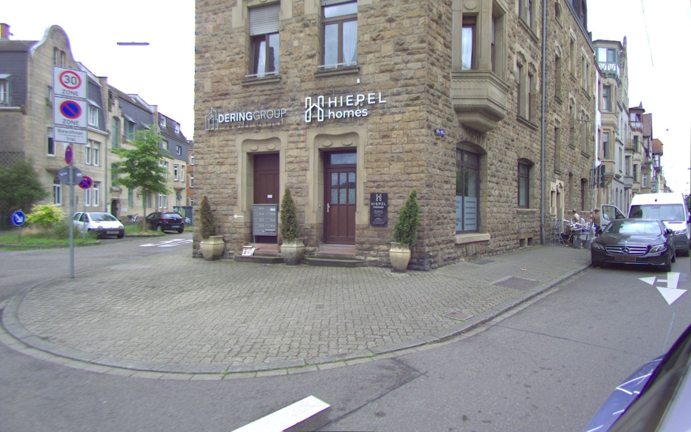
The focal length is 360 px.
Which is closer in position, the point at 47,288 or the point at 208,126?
the point at 47,288

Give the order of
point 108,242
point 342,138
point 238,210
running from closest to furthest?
1. point 342,138
2. point 238,210
3. point 108,242

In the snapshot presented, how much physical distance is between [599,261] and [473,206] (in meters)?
4.00

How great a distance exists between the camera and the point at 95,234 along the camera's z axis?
686 inches

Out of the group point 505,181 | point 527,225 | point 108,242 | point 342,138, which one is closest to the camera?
point 342,138

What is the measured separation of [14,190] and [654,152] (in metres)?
88.2

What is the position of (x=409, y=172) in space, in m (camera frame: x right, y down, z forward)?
(1.68, -0.94, 8.84)

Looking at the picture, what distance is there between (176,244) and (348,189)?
1133cm

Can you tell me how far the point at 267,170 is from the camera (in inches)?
421

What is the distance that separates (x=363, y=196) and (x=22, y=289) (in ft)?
23.8

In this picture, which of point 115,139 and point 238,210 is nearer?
point 238,210

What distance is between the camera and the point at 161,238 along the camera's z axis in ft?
68.5

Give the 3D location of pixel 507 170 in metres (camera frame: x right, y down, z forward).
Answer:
(5.92, -1.41, 12.72)

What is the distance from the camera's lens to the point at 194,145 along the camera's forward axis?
10.9 metres

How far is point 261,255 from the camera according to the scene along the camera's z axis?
33.3 feet

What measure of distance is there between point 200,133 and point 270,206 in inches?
124

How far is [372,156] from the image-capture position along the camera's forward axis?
9.15 m

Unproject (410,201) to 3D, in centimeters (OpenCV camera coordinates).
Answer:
(163, -23, 838)

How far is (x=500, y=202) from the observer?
12235 mm

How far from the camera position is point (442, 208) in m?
9.26

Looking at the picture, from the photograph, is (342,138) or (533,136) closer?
(342,138)

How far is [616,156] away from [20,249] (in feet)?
125

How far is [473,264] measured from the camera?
979 cm
